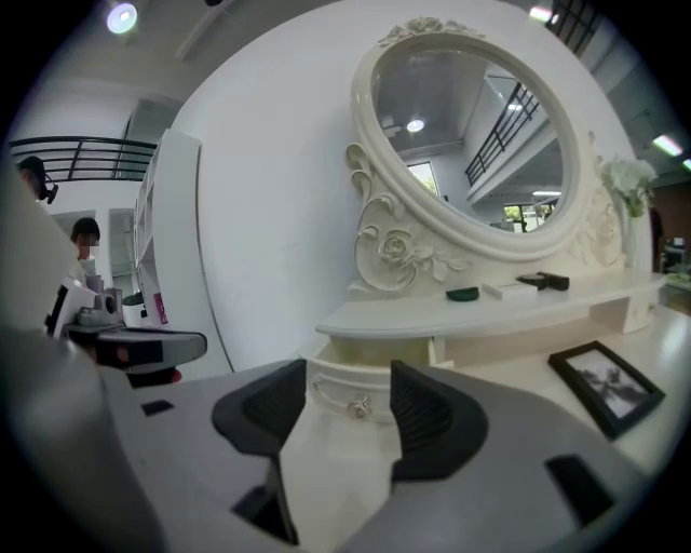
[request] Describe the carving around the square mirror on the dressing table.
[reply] The mirror is actually oval, not square, and the carving around it shows flowers and leaves.
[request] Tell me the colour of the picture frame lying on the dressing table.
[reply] The picture frame is black.
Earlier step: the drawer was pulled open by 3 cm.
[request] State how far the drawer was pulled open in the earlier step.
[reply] The drawer was pulled open by 3 cm.
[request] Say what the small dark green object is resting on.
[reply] The dressing table's raised white shelf.
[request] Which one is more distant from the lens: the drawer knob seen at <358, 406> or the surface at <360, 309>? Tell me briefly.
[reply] Looks like the surface at <360, 309>.
